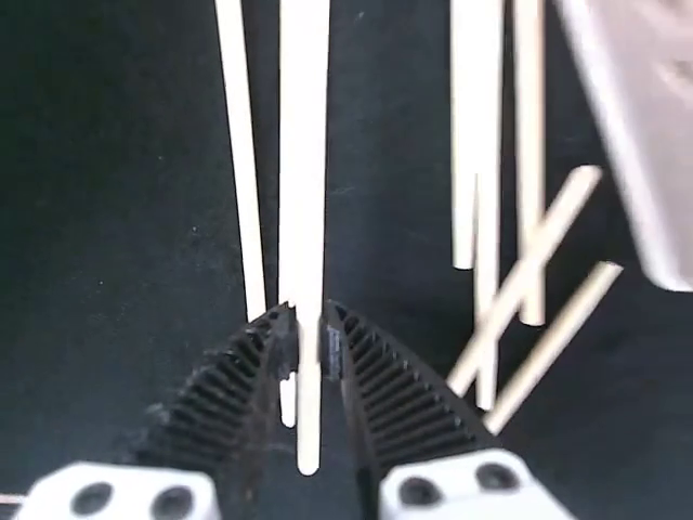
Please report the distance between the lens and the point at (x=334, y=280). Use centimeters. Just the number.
16.1
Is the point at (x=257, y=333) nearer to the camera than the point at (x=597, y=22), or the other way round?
point at (x=257, y=333)
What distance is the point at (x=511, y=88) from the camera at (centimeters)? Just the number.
14.2
